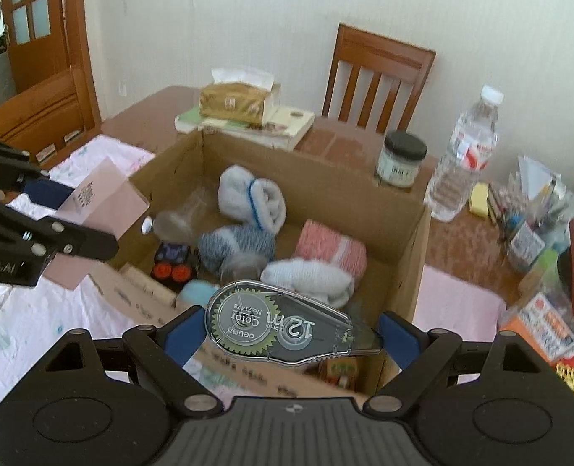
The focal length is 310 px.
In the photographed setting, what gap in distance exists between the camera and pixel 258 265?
0.986 feet

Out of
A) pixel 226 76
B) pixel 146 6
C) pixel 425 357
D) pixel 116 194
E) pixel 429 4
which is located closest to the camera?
pixel 425 357

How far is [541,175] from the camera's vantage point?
0.859 metres

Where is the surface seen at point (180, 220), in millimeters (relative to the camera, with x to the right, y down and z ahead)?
(-116, -14, 329)

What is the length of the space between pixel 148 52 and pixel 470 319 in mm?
1885

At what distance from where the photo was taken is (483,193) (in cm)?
50.1

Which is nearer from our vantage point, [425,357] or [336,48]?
[425,357]

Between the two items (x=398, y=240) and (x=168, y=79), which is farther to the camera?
(x=168, y=79)

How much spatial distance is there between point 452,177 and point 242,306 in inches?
15.40

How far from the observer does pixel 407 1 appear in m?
0.857

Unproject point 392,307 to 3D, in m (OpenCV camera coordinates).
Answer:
(0.096, 0.067, 0.266)

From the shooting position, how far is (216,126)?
0.534m

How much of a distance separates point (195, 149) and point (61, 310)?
258 mm

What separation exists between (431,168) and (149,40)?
1.641 m

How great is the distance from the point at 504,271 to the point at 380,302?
23.5 cm

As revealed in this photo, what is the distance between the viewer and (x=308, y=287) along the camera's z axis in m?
0.265

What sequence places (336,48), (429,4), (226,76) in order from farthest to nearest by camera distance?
(336,48) > (429,4) > (226,76)

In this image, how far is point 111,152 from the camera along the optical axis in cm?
48.6

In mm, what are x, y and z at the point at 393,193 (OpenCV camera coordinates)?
(111, -41, 313)

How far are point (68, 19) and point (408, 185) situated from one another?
220.9 centimetres

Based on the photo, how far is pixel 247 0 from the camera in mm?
1077

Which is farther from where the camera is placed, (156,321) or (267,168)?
(267,168)

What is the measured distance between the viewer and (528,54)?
752 mm
